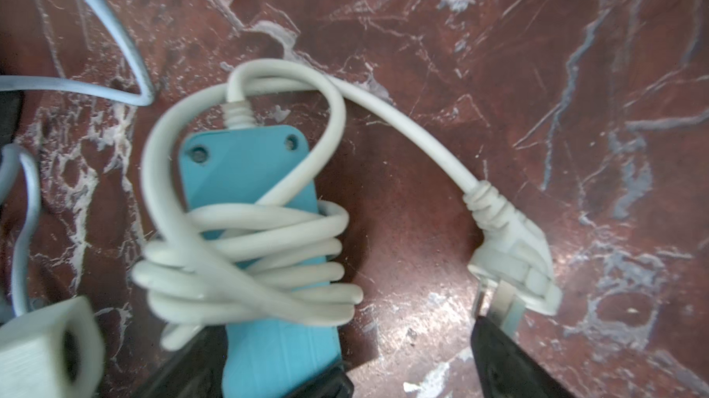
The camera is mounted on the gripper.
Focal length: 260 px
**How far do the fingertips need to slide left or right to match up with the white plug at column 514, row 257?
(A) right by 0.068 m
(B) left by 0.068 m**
A

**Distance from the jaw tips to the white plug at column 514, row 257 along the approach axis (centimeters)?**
2.1 cm

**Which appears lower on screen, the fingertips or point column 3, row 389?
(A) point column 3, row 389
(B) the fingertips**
A

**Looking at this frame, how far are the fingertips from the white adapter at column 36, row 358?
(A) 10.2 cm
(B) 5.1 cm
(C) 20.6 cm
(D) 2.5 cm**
A

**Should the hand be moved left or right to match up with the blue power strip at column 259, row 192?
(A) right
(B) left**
B

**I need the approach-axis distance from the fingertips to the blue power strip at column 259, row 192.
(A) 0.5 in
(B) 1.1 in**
B

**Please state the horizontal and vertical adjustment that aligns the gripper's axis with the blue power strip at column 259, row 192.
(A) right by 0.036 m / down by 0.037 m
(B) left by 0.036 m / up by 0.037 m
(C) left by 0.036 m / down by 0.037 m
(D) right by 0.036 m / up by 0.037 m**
B

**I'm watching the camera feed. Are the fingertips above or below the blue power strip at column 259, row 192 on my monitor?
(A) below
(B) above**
A

